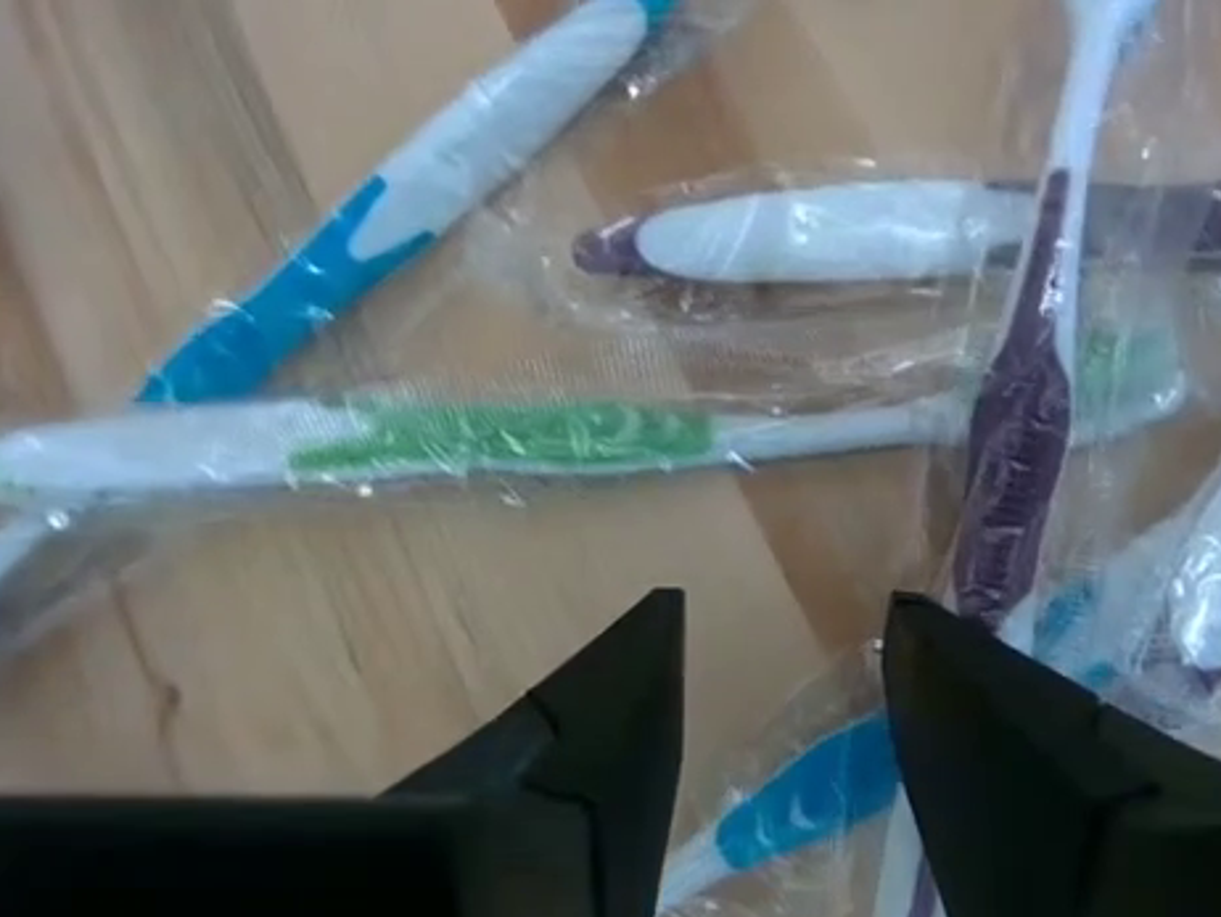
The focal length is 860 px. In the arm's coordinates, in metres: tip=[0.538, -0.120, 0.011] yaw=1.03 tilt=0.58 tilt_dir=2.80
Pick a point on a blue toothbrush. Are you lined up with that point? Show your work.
Blue toothbrush: pixel (461, 157)
Where the gripper would land: (793, 628)
Gap right in the picture ~ -0.051 m
Gap up in the picture ~ 0.074 m
Picture right, in the arm's axes = (cos(yaw), sin(yaw)) = (cos(1.03), sin(1.03)) = (0.515, 0.857)
Picture up, in the arm's axes = (-sin(yaw), cos(yaw)) = (-0.857, 0.515)
Move = gap right * picture right + gap up * picture up = -0.051 * (0.515, 0.857) + 0.074 * (-0.857, 0.515) = (-0.090, -0.006) m
Goal = tip + move = (0.538, -0.120) + (-0.090, -0.006) = (0.448, -0.126) m
Length of the move = sqrt((-0.090)**2 + (-0.006)**2) = 0.090 m
Lined up (within 0.02 m)? 0.090 >= 0.02, so no
